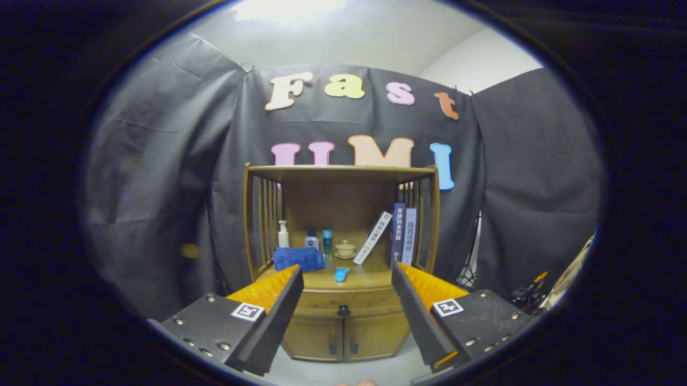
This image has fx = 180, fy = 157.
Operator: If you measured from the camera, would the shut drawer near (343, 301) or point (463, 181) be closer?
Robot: The shut drawer near (343, 301) is in front.
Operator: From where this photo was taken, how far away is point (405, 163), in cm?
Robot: Somewhere near 89.0cm.
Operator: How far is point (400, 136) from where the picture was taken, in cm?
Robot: I'd estimate 89.4cm.
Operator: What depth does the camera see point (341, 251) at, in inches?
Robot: Maybe 27.1in.
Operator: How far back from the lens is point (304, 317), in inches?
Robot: The camera is 16.0in from point (304, 317).
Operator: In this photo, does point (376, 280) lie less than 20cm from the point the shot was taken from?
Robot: no
